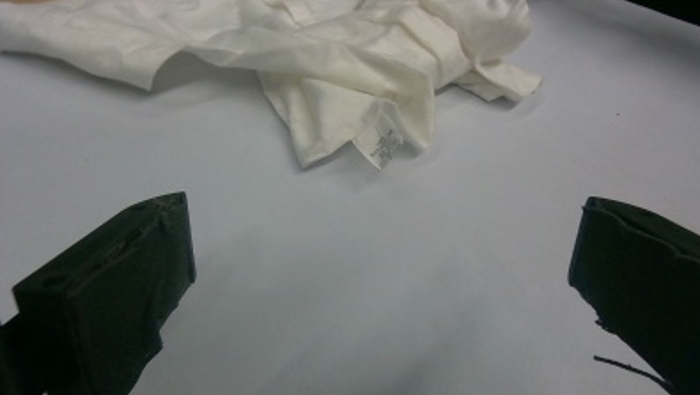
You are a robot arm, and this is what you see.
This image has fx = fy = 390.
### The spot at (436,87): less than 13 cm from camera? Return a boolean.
false

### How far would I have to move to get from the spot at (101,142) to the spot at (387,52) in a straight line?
Approximately 15.9 cm.

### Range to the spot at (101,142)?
18.9 cm, roughly.

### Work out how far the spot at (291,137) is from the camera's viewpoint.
That's 21.1 cm.

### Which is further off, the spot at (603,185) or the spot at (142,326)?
The spot at (603,185).

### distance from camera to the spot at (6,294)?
Its depth is about 13.2 cm.

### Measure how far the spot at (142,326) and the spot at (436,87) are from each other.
Roughly 22.1 cm.

